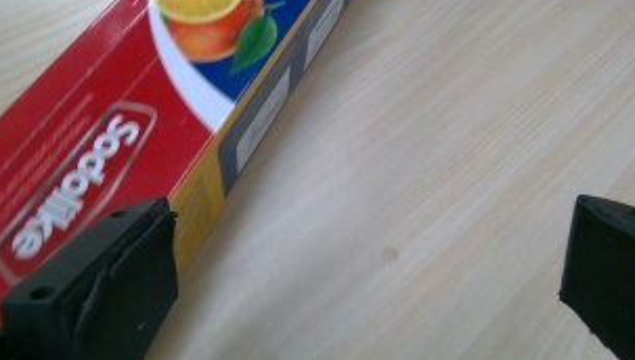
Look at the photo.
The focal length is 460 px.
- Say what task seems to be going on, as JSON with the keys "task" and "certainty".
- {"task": "possibly reaching for or moving near a long printed box", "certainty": "low"}
- What's the z-distance of the plastic wrap box near (143, 95) from the camera? Use a full sentence.
- The z-distance from the camera to the plastic wrap box near (143, 95) is 13.3 centimetres.
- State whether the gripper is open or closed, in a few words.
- It is open.
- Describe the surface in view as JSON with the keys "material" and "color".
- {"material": "wood or wood-look", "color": "light beige"}
- Let me know the depth of pixel (275, 53). Use a full sentence.
- The estimated depth of pixel (275, 53) from the camera is 14.6 centimetres.
